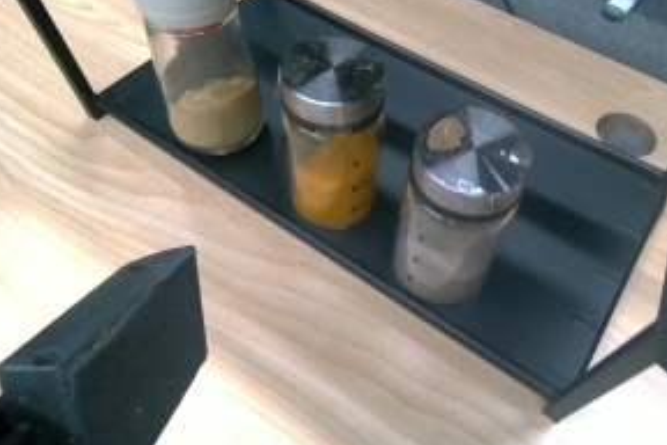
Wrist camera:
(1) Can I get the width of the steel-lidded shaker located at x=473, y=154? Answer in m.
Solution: 0.051 meters.
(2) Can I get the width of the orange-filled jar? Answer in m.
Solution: 0.052 meters.
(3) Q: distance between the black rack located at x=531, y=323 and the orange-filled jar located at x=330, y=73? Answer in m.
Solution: 0.187 meters.
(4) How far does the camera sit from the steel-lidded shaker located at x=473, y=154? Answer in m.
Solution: 0.233 meters.
